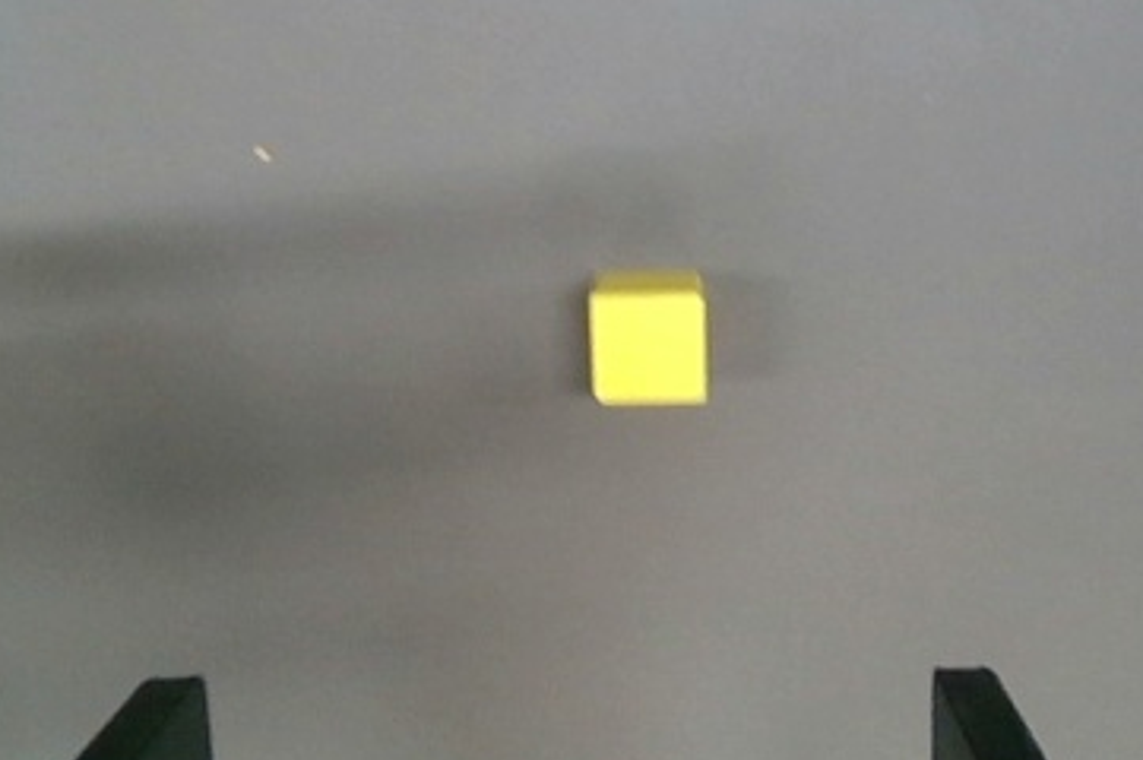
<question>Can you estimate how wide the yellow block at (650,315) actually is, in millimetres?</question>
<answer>I'd put it at 51 mm.</answer>
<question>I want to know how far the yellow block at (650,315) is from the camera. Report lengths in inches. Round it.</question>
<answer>Somewhere near 21 in.</answer>
